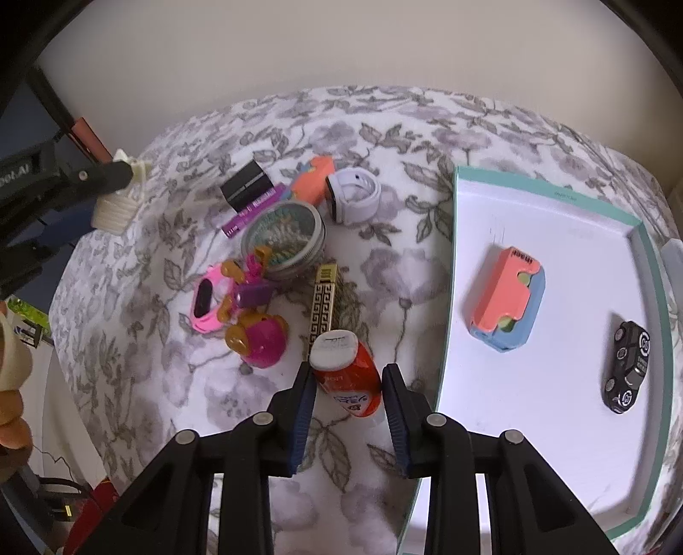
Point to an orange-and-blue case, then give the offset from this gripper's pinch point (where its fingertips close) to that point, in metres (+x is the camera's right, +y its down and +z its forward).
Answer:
[507,299], offset (0.103, -0.037, 0.017)

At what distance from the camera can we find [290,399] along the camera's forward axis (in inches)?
3.57

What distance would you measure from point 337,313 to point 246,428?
4.65 inches

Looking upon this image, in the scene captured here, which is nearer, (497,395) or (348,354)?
(348,354)

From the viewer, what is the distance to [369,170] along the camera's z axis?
246 mm

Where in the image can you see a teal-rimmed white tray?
(554, 448)

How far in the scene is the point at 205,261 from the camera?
0.246m

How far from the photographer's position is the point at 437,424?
75 mm

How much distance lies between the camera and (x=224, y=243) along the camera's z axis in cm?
25.0

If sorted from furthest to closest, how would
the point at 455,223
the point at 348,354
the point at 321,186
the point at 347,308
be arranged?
the point at 321,186, the point at 347,308, the point at 455,223, the point at 348,354

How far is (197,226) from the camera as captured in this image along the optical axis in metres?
0.274

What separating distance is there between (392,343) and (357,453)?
0.256 ft

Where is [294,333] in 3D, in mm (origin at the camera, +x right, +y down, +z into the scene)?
(-39, 24, 194)

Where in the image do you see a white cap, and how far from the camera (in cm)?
(336, 349), 10.9 cm

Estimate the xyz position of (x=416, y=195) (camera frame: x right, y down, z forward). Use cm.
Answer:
(6.4, -9.6, 22.1)

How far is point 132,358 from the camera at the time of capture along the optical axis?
0.726 ft

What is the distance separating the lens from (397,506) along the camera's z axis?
0.131m

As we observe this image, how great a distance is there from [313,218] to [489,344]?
15.6 cm

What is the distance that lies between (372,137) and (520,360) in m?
0.277

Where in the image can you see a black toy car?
(625, 367)

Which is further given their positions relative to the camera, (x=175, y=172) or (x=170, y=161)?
(x=170, y=161)
